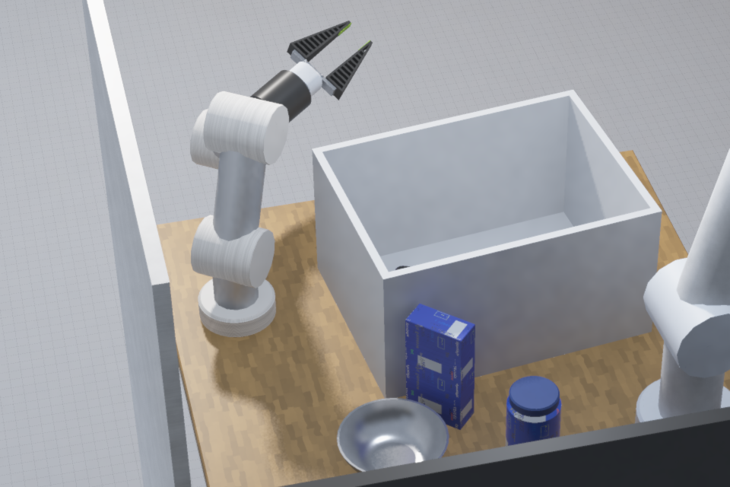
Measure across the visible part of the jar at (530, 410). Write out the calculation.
True size: about 7.0 cm
Edges: (506, 410), (560, 410)
Apparent size = 560 - 506 = 54 px
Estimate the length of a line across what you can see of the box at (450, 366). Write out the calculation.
True size: about 9.3 cm
Edges: (406, 366), (474, 366)
Apparent size = 474 - 406 = 68 px
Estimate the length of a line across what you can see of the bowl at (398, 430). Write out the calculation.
True size: about 14.4 cm
Edges: (338, 441), (444, 422)
Apparent size = sqrt((444 - 338)^2 + (441 - 422)^2) = 108 px
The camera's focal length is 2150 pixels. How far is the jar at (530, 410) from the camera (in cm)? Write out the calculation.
Distance = focal length * true size / apparent size = 2150 * 7.0 / 54 = 278.7 cm
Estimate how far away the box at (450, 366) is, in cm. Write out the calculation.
Distance = focal length * true size / apparent size = 2150 * 9.3 / 68 = 294.0 cm
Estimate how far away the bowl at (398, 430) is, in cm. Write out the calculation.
Distance = focal length * true size / apparent size = 2150 * 14.4 / 108 = 286.7 cm
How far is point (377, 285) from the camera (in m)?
2.842
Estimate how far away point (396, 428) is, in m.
2.888
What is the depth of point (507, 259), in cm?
285.9
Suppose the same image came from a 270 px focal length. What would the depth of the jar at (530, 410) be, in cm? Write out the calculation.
Distance = focal length * true size / apparent size = 270 * 7.0 / 54 = 35.0 cm
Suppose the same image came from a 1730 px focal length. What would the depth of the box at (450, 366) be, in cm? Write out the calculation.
Distance = focal length * true size / apparent size = 1730 * 9.3 / 68 = 236.6 cm
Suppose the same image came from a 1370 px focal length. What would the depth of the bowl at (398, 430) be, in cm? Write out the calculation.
Distance = focal length * true size / apparent size = 1370 * 14.4 / 108 = 182.7 cm
